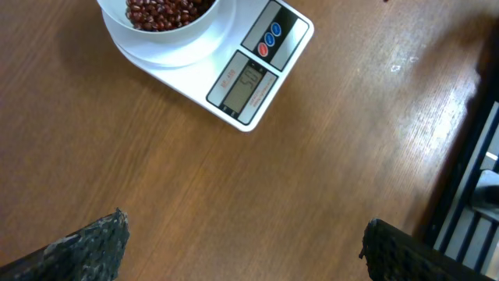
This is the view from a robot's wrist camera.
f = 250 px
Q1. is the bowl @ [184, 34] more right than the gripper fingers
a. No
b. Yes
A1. a.

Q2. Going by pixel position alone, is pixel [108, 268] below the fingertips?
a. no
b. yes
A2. b.

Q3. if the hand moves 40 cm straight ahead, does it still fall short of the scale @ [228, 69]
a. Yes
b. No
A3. b.

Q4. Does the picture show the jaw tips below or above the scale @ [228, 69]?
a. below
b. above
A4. a.

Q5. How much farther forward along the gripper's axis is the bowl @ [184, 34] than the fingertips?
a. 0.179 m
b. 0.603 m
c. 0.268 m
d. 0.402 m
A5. a.

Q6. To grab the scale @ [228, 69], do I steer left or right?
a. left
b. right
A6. a.

